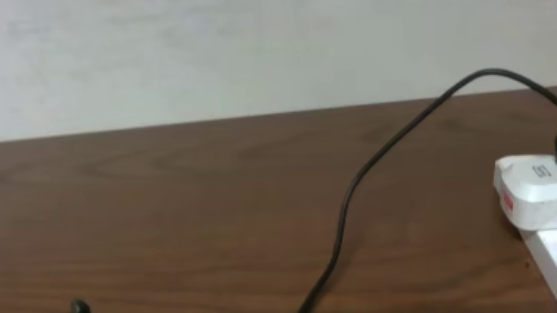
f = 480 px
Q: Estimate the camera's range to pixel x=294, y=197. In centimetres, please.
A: approximately 45.1 cm
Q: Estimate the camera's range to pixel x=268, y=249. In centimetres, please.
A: approximately 39.1 cm
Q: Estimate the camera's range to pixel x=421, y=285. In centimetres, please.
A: approximately 32.2 cm
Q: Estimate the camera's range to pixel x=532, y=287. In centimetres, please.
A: approximately 29.8 cm
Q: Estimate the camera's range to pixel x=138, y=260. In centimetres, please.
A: approximately 41.1 cm
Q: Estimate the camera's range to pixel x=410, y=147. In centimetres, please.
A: approximately 49.5 cm
